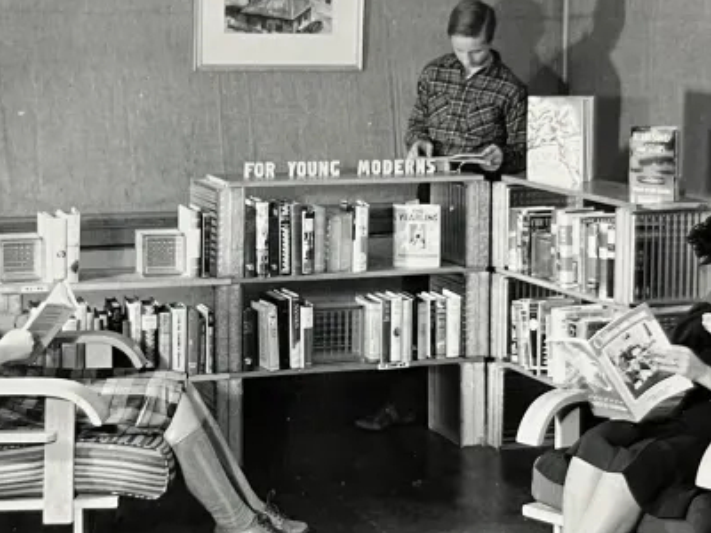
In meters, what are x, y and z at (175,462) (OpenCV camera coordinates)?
(-0.61, 0.66, 5.59)

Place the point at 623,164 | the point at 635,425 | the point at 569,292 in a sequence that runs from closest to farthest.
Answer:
the point at 635,425
the point at 569,292
the point at 623,164

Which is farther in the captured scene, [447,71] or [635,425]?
[447,71]

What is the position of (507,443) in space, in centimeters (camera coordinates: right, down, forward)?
(67, 78, 727)

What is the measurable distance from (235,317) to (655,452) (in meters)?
2.52

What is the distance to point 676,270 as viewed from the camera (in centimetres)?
635

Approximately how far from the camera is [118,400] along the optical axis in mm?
5581

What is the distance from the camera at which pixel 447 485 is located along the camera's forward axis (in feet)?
21.7

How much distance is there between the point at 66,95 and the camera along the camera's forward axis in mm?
7553

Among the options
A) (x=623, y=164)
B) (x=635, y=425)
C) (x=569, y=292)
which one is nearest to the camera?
(x=635, y=425)

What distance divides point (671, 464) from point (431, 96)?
10.3 ft

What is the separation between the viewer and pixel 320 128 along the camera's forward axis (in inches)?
314

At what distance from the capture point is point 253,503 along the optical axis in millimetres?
5788

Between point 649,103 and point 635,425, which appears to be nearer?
point 635,425

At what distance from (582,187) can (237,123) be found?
1881 millimetres

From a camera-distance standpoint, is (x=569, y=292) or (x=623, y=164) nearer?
(x=569, y=292)

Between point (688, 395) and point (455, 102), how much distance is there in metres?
2.66

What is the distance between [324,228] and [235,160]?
99 centimetres

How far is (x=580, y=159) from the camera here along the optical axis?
22.1ft

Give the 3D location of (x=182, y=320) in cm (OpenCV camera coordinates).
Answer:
(-72, 23, 691)

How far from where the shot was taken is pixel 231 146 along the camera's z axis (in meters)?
7.83

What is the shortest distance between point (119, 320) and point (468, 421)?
159 cm

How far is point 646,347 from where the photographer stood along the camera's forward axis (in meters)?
4.89
